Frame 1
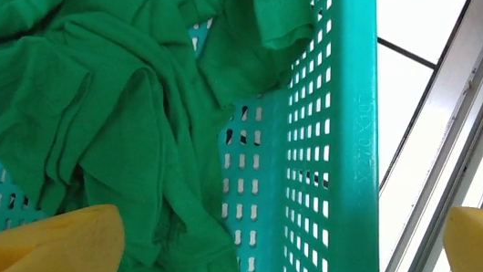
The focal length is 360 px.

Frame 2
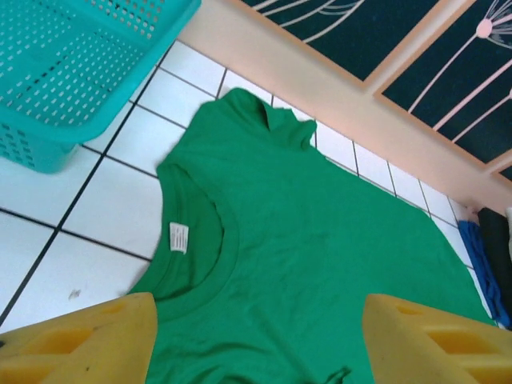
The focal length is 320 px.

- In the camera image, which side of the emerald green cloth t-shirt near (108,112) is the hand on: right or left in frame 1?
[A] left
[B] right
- B
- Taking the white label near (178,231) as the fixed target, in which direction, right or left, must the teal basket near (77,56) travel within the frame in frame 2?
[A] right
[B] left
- A
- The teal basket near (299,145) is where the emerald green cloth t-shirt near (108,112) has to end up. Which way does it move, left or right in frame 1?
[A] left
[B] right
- B
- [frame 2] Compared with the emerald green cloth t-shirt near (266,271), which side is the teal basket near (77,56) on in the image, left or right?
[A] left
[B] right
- A
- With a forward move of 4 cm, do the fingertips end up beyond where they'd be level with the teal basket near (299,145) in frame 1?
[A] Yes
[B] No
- B
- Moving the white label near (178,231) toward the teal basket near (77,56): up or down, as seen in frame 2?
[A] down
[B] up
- B
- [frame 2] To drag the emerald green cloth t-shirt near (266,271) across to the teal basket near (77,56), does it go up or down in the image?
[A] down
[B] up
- B
